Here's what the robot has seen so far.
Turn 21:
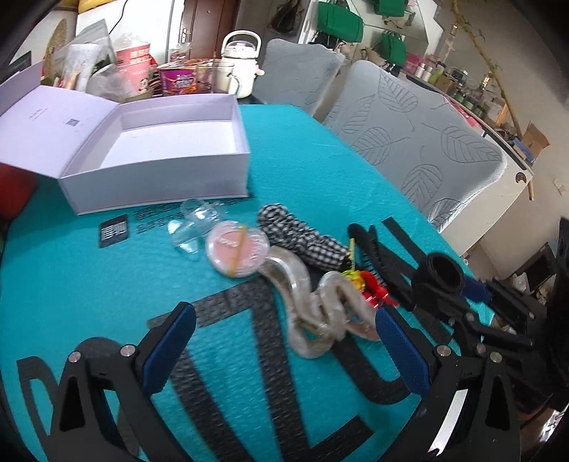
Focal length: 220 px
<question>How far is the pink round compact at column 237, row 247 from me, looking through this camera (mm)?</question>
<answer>The distance from the camera to the pink round compact at column 237, row 247 comes out to 184 millimetres.</answer>
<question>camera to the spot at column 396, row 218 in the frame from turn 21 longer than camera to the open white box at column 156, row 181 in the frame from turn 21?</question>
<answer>yes</answer>
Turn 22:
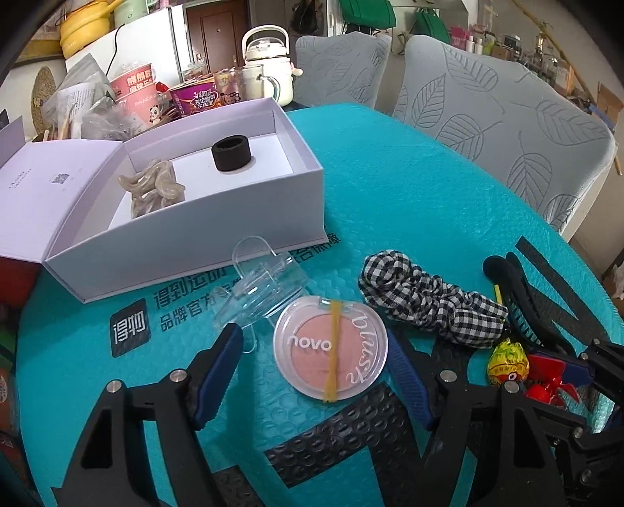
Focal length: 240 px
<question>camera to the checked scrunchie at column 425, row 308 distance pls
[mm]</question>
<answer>The estimated depth of the checked scrunchie at column 425, row 308 from the camera is 110 millimetres.</answer>
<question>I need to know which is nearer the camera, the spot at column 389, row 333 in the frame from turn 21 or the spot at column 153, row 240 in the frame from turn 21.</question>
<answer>The spot at column 389, row 333 in the frame from turn 21 and the spot at column 153, row 240 in the frame from turn 21 differ in depth, and the closer of them is the spot at column 389, row 333 in the frame from turn 21.</answer>
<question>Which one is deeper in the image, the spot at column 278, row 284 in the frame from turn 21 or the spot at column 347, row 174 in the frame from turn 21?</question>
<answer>For the spot at column 347, row 174 in the frame from turn 21 versus the spot at column 278, row 284 in the frame from turn 21, the deeper object is the spot at column 347, row 174 in the frame from turn 21.</answer>
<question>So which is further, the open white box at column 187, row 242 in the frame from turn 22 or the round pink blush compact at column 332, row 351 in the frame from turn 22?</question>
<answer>Checking the open white box at column 187, row 242 in the frame from turn 22 against the round pink blush compact at column 332, row 351 in the frame from turn 22, the farther from the camera turns out to be the open white box.</answer>
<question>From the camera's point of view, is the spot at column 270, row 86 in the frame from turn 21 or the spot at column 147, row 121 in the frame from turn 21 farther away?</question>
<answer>Comparing the spot at column 270, row 86 in the frame from turn 21 and the spot at column 147, row 121 in the frame from turn 21, the more distant object is the spot at column 270, row 86 in the frame from turn 21.</answer>
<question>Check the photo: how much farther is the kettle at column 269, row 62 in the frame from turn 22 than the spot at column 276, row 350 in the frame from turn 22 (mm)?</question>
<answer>From the viewpoint, the kettle at column 269, row 62 in the frame from turn 22 is farther than the spot at column 276, row 350 in the frame from turn 22 by approximately 221 millimetres.</answer>
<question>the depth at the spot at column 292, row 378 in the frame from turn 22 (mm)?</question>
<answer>The spot at column 292, row 378 in the frame from turn 22 has a depth from the camera of 102 millimetres.</answer>
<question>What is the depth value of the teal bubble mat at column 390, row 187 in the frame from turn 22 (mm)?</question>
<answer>Measured from the camera, the teal bubble mat at column 390, row 187 in the frame from turn 22 is 207 millimetres away.</answer>
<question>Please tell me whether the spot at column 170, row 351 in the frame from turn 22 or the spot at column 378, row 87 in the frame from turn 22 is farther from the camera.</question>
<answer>Of the pair the spot at column 170, row 351 in the frame from turn 22 and the spot at column 378, row 87 in the frame from turn 22, the one farther out is the spot at column 378, row 87 in the frame from turn 22.</answer>
